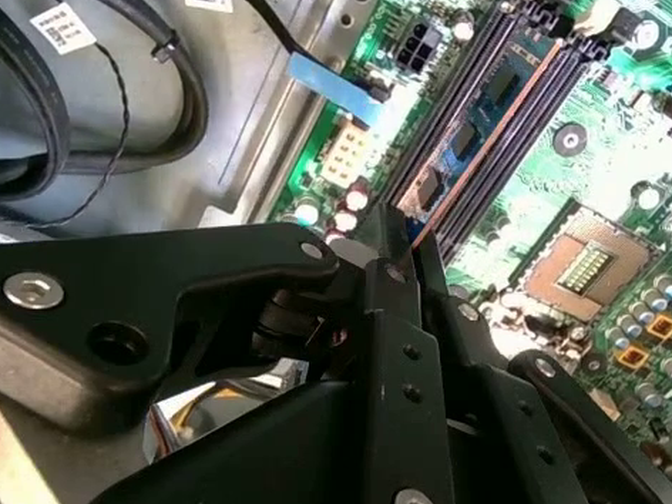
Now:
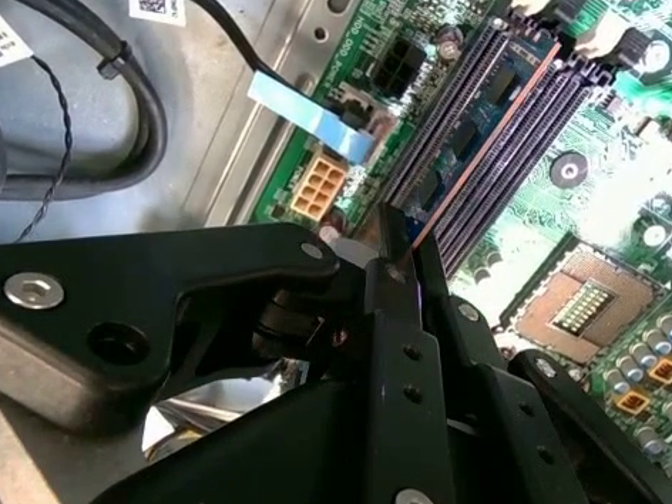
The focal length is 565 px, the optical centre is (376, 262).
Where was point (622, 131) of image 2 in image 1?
[618, 103]
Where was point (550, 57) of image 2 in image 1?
[551, 37]
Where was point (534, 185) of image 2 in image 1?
[539, 154]
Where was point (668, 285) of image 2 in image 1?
[663, 246]
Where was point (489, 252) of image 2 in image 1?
[498, 217]
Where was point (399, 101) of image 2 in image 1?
[418, 79]
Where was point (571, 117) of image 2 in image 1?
[571, 91]
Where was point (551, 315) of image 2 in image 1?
[556, 275]
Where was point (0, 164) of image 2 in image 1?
[66, 140]
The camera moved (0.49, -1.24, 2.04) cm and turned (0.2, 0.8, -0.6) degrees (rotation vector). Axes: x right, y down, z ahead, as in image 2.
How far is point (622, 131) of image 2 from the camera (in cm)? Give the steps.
Same point in image 1: (618, 103)
Lens distortion: small
With the camera's turn undone = (618, 103) rotated by (-0.2, -0.8, 0.6) degrees = (610, 109)
Disparity in y = 109 - 131 = -22 px
Pixels from centre = 109 - 262 = -153 px
Depth = (focal length × move down - pixels from centre × move ahead) / disparity = (565 × (-1.24) - (-153) × 2.04) / (-22) = (-700.6 - (-312.12)) / (-22) = -388.48 / (-22) = 17.7 cm
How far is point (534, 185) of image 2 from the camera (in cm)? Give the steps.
Same point in image 1: (539, 154)
Lens distortion: small
With the camera's turn undone = (539, 154) rotated by (-0.2, -0.8, 0.6) degrees = (531, 158)
Disparity in y = 158 - 185 = -27 px
Pixels from centre = 158 - 262 = -104 px
Depth = (focal length × move down - pixels from centre × move ahead) / disparity = (565 × (-1.24) - (-104) × 2.04) / (-27) = (-700.6 - (-212.16)) / (-27) = -488.44 / (-27) = 18.1 cm
